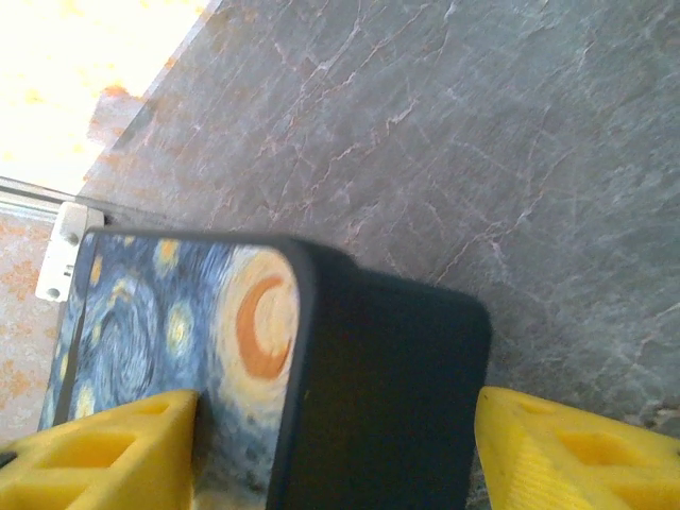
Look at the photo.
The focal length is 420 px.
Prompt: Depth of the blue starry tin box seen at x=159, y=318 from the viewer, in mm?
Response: Roughly 104 mm from the viewpoint.

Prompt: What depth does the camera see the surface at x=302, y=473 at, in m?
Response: Roughly 0.06 m.

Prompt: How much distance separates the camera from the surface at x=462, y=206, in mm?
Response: I'd say 140 mm.

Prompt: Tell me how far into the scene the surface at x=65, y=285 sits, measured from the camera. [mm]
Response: Roughly 399 mm.

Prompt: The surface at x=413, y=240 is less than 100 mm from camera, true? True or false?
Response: False

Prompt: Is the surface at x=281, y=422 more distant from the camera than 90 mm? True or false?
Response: False

